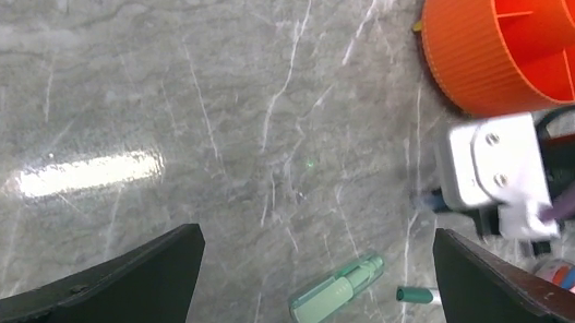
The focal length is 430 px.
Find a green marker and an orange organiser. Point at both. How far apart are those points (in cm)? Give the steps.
Green marker: pixel (311, 308), depth ~ 31.7 cm
Orange organiser: pixel (513, 25), depth ~ 33.4 cm
Gap across the image ~ 26.9 cm
Depth gap = 33.4 - 31.7 = 1.7 cm
Total distance = sqrt(gap across the image**2 + depth gap**2) = sqrt(26.9**2 + 1.7**2) = 27.0 cm
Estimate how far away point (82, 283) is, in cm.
9.1
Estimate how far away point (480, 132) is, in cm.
20.5
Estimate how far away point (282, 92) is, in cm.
33.2
